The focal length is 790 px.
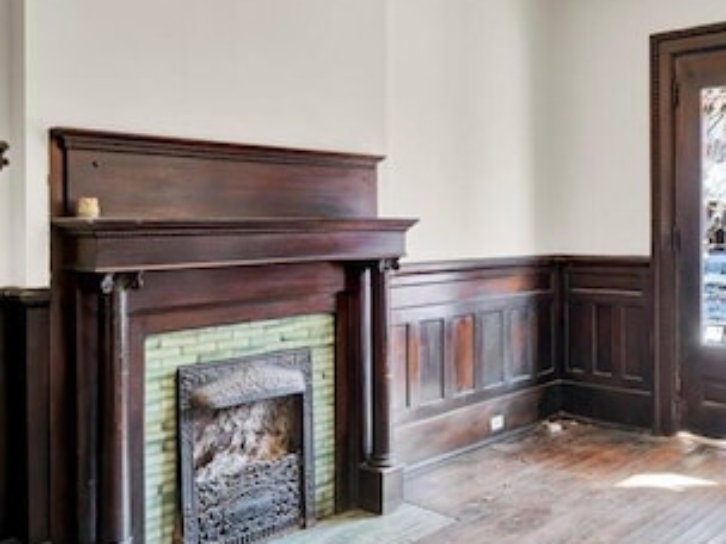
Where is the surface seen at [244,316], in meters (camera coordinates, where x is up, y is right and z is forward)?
(-0.18, -0.50, 3.59)

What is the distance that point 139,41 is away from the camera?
3.24 metres

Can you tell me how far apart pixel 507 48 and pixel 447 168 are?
3.43 ft

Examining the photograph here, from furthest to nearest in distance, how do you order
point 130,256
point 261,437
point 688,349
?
point 688,349 → point 261,437 → point 130,256

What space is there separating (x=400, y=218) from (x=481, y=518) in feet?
5.16

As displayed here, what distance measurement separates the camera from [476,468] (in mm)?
4545

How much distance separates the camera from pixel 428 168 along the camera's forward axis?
466 centimetres

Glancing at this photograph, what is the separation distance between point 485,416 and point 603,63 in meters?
2.50

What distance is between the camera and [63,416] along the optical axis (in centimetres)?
315

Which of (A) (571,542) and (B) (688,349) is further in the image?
(B) (688,349)

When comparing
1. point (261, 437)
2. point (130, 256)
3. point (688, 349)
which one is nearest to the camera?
point (130, 256)

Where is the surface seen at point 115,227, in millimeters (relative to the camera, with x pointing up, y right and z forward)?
(166, -858, 2965)

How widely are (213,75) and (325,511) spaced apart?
2.08 metres

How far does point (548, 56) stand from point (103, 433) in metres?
3.91

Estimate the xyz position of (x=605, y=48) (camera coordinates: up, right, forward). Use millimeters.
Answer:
(1533, 1664, 5163)

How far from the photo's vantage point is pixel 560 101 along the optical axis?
5.45 m

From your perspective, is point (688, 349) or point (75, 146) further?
point (688, 349)

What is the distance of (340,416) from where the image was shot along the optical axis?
3980 millimetres

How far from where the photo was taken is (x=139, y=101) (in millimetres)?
3265

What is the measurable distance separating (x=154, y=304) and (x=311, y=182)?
0.97m

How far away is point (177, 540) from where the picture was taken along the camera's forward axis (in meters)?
3.38

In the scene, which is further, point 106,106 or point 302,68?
point 302,68

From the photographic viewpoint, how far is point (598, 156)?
5.23 meters
